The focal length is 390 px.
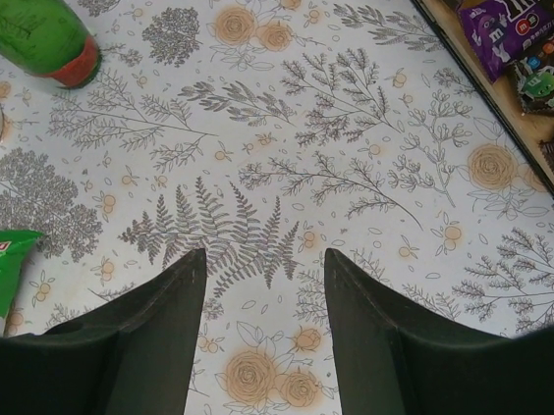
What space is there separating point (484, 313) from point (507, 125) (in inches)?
6.22

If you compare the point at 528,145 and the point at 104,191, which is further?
the point at 104,191

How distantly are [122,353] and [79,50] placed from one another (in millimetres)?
338

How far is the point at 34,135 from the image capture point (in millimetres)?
359

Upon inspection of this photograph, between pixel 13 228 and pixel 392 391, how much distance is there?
38.3cm

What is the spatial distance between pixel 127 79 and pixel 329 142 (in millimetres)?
200

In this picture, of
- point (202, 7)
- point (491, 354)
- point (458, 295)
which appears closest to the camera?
point (491, 354)

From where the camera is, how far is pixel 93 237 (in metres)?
0.34

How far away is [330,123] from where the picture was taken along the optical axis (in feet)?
1.12

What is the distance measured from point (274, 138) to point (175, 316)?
25.9cm

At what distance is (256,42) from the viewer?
0.36m

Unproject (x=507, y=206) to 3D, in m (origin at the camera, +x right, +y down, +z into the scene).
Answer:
(0.189, -0.001, 0.318)

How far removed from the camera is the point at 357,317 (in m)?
0.10

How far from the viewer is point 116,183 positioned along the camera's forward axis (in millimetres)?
346

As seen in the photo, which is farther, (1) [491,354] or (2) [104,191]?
(2) [104,191]

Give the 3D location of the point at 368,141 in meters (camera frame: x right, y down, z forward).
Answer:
(0.079, -0.057, 0.335)

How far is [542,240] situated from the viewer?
1.024 feet

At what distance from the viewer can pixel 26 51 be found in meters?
0.29

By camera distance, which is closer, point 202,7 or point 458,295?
point 458,295

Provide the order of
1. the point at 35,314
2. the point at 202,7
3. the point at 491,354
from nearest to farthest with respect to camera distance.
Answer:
1. the point at 491,354
2. the point at 35,314
3. the point at 202,7

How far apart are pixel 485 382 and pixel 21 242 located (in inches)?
13.71

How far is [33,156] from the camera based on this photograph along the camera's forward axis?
35.6 centimetres

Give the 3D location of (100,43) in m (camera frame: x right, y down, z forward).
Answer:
(-0.172, -0.160, 0.370)
